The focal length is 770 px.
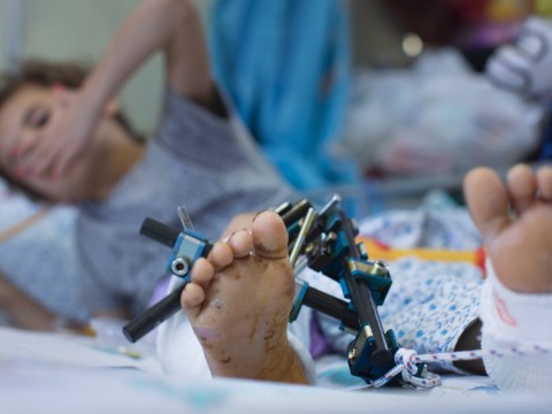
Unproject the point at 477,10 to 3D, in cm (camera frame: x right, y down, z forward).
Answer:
(44, -42, 165)

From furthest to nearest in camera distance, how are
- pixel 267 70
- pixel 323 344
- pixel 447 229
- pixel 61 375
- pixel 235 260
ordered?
1. pixel 267 70
2. pixel 447 229
3. pixel 323 344
4. pixel 235 260
5. pixel 61 375

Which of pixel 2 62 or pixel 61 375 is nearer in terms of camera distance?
pixel 61 375

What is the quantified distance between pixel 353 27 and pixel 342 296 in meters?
1.28

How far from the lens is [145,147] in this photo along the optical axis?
1261 millimetres

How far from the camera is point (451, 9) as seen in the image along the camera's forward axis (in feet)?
5.67

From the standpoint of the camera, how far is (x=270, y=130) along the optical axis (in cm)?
151

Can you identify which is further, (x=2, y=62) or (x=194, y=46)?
(x=2, y=62)

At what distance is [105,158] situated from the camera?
120 cm

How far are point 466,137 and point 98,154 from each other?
0.67 metres

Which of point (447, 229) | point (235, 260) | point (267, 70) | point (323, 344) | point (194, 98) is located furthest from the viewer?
point (267, 70)

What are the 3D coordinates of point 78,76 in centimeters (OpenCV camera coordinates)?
(-35, -23, 137)

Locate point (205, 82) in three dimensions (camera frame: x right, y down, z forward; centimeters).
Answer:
(-11, -19, 120)

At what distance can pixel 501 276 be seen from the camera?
464mm

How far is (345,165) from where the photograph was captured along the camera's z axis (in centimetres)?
149

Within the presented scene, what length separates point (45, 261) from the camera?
1.36m

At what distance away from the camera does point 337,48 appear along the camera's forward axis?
159 cm

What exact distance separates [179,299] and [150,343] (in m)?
0.27

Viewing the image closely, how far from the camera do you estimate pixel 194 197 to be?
116cm

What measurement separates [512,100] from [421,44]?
0.46m

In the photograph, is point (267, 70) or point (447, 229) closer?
point (447, 229)

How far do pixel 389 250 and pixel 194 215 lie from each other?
37 centimetres

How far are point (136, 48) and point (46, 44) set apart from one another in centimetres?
65
